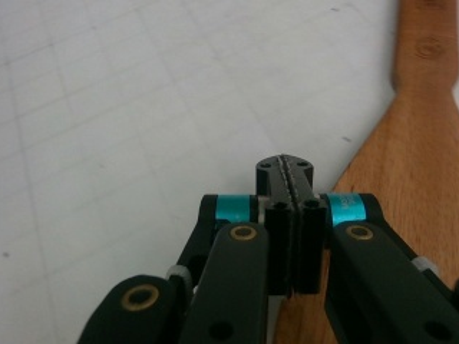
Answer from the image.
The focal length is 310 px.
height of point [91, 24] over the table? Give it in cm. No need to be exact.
0 cm

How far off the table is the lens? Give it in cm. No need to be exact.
10 cm

